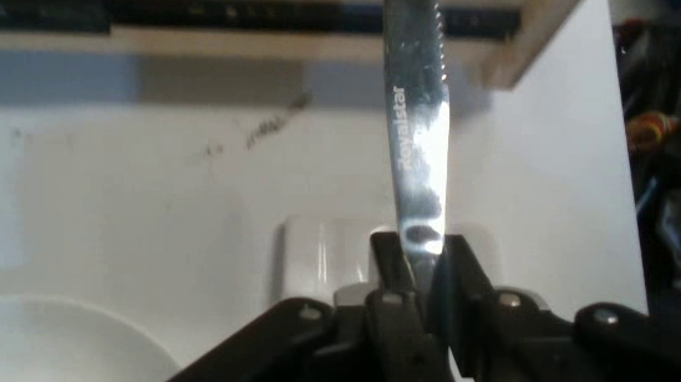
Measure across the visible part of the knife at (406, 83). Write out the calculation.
Physical size: about 1.4 cm
Edges: (385, 85), (446, 81)
Size in the image = sqrt((446 - 385)^2 + (85 - 81)^2) = 61 px
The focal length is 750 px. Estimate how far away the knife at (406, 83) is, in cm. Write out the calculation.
Depth = focal length * physical size / size in the image = 750 * 1.4 / 61 = 17.2 cm
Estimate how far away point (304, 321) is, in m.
0.135
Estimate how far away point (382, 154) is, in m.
0.389
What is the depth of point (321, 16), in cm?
33.5
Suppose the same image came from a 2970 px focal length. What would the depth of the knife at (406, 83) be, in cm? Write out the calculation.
Depth = focal length * physical size / size in the image = 2970 * 1.4 / 61 = 68.2 cm
